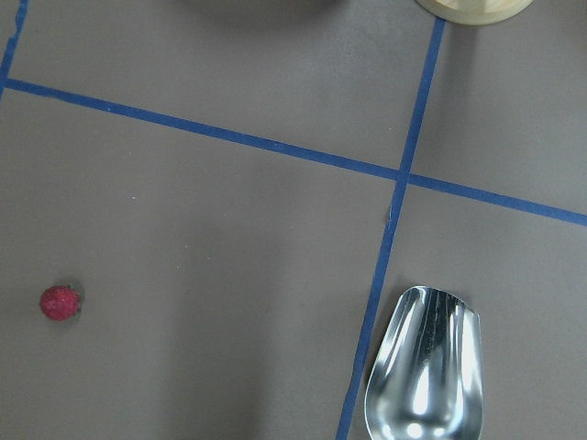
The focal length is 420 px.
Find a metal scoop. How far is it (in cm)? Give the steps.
Position in the image: (425, 389)
Edge pixels: (375, 362), (481, 362)
Size in the image = 481 - 375 = 106 px
Physical size ≈ 9.3 cm
Distance = focal length * physical size / size in the image = 420 * 9.3 / 106 = 36.8 cm
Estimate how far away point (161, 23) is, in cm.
41.4
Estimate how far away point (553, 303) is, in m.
0.388
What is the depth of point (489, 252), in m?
0.393
